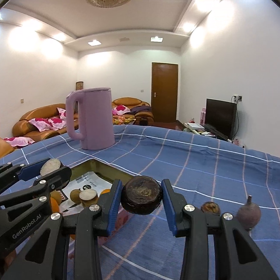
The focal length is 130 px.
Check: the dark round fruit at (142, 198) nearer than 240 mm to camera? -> yes
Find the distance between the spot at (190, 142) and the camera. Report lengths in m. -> 0.396 m or so.
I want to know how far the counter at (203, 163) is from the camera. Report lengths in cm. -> 33.9 cm or so.
